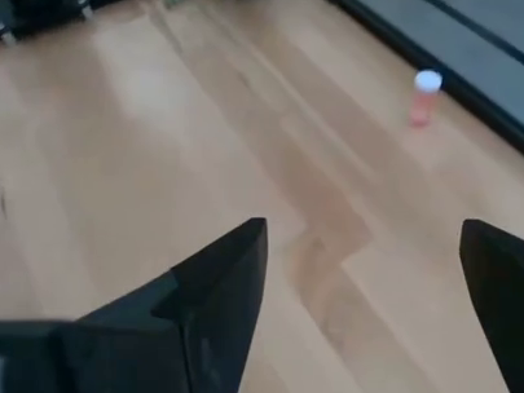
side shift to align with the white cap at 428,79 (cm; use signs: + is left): -9.9
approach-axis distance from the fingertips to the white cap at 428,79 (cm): 35.7
